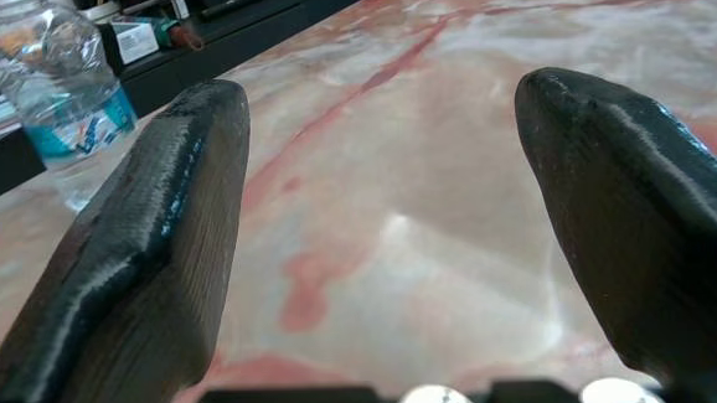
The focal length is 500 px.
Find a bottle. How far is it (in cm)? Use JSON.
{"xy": [48, 77], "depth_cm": 24.1}
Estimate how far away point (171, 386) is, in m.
0.07
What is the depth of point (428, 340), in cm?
18.6
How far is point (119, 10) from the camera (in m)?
1.03
